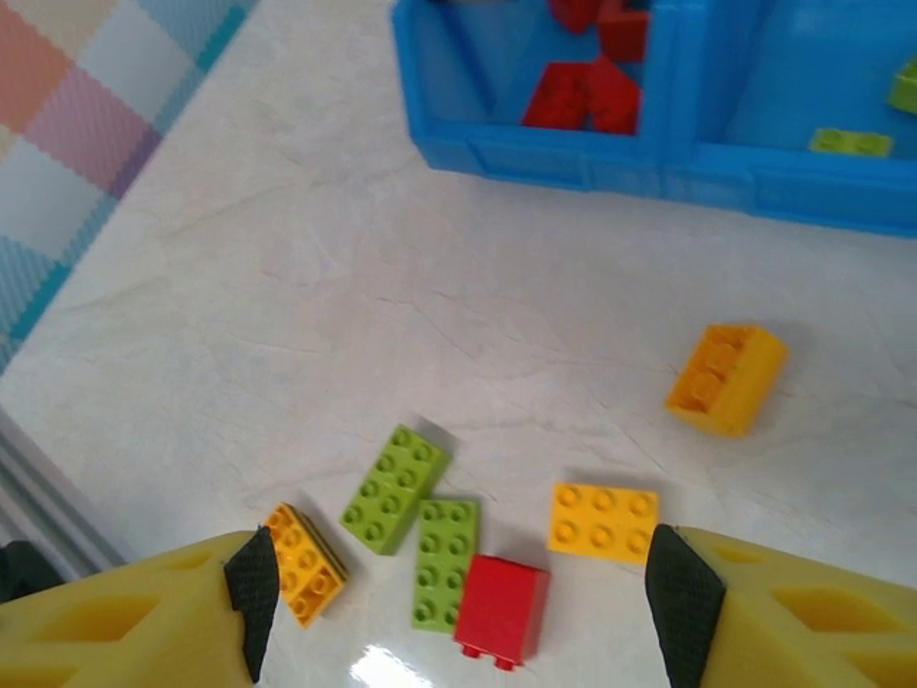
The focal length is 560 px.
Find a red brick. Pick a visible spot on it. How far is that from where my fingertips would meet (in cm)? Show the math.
Where the fingertips would meet: pixel (460, 558), depth ≈ 9.3 cm
Red brick: pixel (502, 612), depth ≈ 24.7 cm
Forward = object depth − fingertip depth = 24.7 − 9.3 = 15.4 cm
Right of the fingertips ≈ 2.1 cm
Down from the fingertips ≈ 8.2 cm
Total distance = √(forward² + right² + down²) = √(15.4² + 2.1² + 8.2²) = 17.6 cm
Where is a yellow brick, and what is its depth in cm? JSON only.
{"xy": [602, 521], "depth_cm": 25.5}
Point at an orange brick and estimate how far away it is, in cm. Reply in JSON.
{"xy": [303, 564], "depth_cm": 30.6}
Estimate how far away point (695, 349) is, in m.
0.286
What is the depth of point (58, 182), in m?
0.550
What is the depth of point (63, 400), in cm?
46.6
